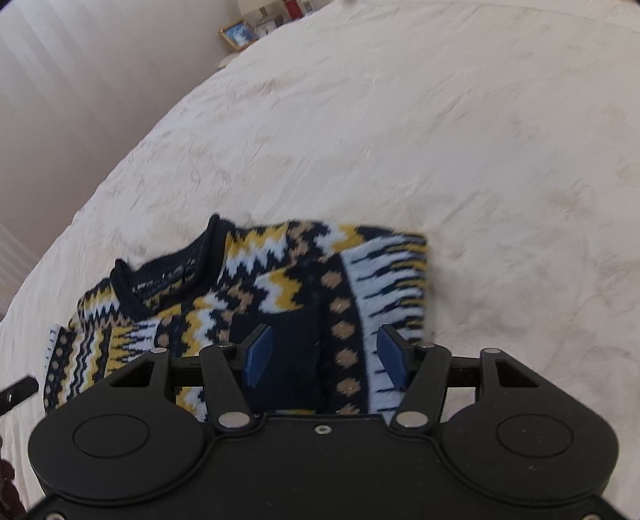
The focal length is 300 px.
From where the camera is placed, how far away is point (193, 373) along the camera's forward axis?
0.088 meters

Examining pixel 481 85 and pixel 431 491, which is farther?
pixel 481 85

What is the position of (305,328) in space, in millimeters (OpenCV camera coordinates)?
(-9, 40, 172)

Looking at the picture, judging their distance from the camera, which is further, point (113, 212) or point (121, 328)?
point (113, 212)

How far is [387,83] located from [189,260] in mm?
296

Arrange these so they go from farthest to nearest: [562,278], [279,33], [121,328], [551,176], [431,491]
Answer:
[279,33] > [121,328] > [551,176] > [562,278] > [431,491]

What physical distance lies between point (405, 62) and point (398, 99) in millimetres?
113

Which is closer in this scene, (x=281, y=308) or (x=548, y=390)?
(x=548, y=390)

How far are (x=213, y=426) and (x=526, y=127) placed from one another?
298mm

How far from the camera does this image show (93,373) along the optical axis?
0.229 m

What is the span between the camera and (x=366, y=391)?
146mm

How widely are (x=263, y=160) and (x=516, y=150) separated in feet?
0.807

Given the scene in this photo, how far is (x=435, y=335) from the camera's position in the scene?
15.3cm

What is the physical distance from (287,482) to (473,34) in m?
0.560

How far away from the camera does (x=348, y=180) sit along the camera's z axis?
0.784 feet

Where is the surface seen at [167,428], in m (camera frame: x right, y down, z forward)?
(-0.032, 0.035, 0.050)

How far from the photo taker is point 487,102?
235 mm

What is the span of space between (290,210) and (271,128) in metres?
0.157

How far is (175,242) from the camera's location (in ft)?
0.944

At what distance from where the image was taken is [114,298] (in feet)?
0.908

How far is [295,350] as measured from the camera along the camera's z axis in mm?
167

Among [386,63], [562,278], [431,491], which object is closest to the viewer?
[431,491]

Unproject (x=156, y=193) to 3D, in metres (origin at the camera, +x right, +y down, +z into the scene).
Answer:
(-0.233, -0.095, 0.374)
